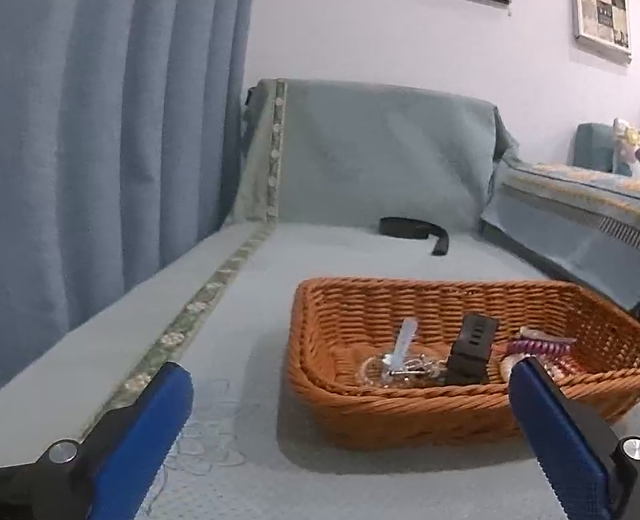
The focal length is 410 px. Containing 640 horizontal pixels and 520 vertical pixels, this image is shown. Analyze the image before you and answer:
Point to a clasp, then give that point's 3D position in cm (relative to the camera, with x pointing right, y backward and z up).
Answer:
[402,365], at (6.0, -29.0, -7.8)

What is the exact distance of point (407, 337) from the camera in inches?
12.86

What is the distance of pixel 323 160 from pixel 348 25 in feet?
1.743

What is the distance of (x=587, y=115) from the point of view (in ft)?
4.239

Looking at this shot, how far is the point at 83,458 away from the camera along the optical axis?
0.063m

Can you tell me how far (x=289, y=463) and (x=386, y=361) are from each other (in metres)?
0.108

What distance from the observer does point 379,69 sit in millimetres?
1295

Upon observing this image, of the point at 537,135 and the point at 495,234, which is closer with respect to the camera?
the point at 495,234

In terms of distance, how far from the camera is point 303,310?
30.5 centimetres

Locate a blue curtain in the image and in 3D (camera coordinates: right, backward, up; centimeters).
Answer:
(18, 77), at (-34.3, -33.2, 19.9)

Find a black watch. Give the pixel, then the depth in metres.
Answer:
(471, 345), 0.236 metres

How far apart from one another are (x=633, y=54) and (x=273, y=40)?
150.6 centimetres

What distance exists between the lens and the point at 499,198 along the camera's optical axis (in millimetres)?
1115

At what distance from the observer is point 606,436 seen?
6.5 cm

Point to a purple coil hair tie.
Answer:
[539,347]

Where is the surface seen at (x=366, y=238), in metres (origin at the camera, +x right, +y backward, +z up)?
(0.110, -0.970, 0.052)

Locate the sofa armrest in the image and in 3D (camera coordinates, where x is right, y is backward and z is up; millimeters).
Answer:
(373, 153), at (155, -1184, 318)

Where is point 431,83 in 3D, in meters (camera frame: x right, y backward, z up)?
(0.380, -1.299, 0.619)

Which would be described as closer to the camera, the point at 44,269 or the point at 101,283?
the point at 44,269

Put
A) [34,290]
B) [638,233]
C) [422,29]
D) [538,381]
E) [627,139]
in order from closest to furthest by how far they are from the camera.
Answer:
[538,381]
[34,290]
[638,233]
[627,139]
[422,29]

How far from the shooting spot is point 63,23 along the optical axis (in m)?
0.362

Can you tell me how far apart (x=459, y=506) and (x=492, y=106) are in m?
1.309

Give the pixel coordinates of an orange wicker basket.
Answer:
(385,415)
